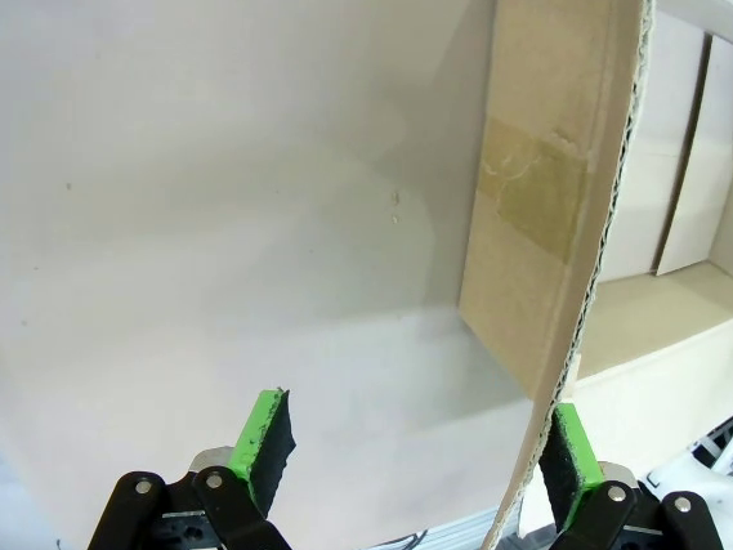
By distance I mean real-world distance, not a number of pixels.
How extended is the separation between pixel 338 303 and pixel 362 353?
0.05 m

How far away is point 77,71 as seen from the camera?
188 mm

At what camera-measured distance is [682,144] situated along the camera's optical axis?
337mm

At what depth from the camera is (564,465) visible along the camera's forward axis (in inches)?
4.15

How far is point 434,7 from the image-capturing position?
231mm

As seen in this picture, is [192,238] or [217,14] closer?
[217,14]

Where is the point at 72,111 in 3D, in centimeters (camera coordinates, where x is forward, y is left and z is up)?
(19.7, 15.0, 8.5)

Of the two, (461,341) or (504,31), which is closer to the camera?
(504,31)

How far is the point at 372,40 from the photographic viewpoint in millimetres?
231

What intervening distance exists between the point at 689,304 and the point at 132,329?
447 mm

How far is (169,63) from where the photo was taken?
0.670 ft

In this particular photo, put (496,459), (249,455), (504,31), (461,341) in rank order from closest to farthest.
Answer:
(249,455), (504,31), (461,341), (496,459)

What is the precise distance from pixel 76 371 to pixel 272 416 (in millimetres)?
220

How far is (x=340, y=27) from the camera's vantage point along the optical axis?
0.22m

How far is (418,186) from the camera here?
28.4 centimetres

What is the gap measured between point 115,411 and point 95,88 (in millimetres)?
216

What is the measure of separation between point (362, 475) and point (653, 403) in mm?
267

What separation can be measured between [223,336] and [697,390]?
0.41 metres

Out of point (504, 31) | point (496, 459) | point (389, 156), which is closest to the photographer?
point (504, 31)

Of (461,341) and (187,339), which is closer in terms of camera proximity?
(187,339)

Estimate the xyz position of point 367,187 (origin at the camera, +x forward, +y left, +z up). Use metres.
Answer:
(0.274, -0.001, 0.052)

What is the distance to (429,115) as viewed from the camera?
0.26 metres

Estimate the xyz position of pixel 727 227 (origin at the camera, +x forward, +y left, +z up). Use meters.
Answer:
(0.395, -0.386, 0.055)
